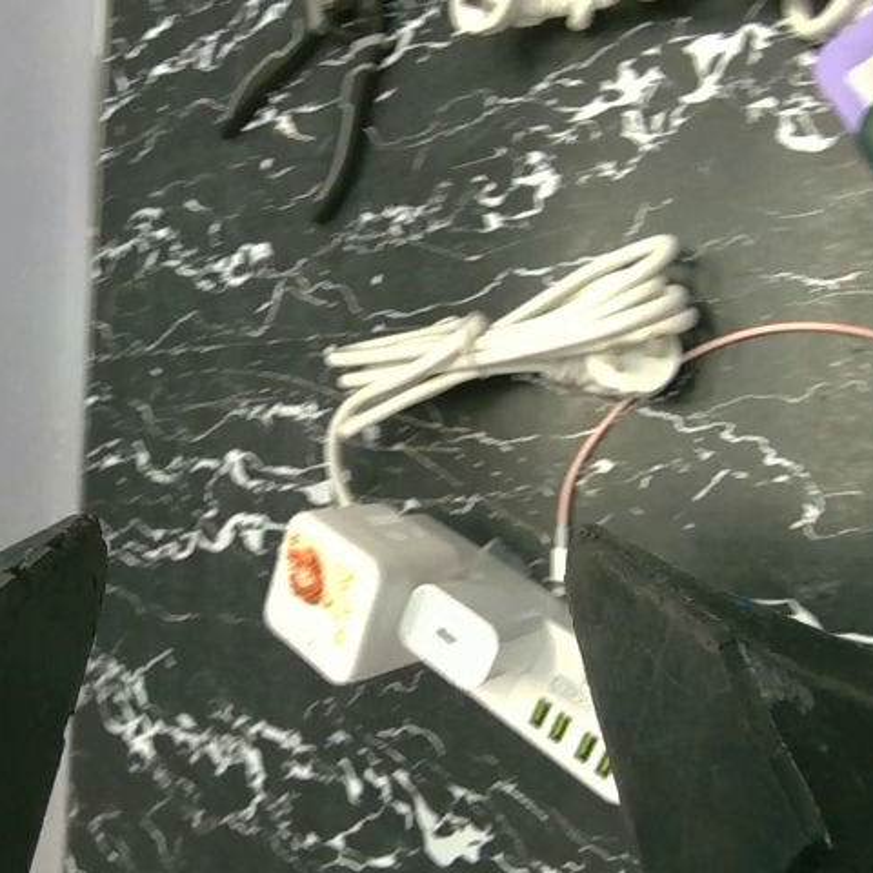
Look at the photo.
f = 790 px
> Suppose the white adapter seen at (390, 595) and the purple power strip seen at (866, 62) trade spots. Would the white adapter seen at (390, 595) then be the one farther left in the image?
no
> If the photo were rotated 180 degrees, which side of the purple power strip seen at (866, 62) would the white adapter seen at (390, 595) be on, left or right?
right
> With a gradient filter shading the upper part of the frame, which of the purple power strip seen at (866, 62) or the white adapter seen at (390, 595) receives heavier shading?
the purple power strip
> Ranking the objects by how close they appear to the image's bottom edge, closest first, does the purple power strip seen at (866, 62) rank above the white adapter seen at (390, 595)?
no
